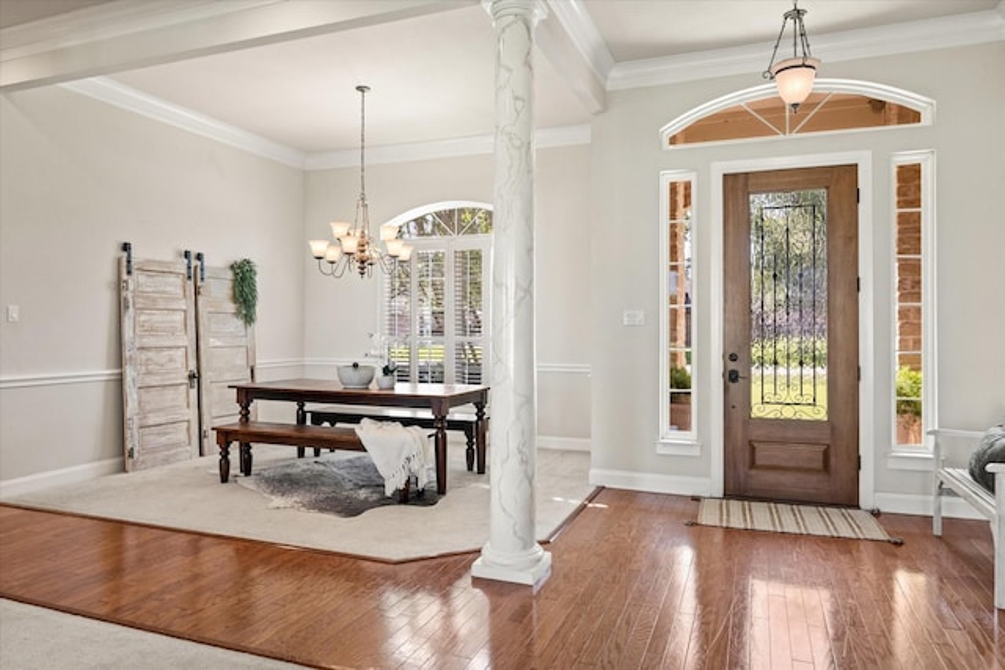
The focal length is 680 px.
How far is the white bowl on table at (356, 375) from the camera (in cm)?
543.0
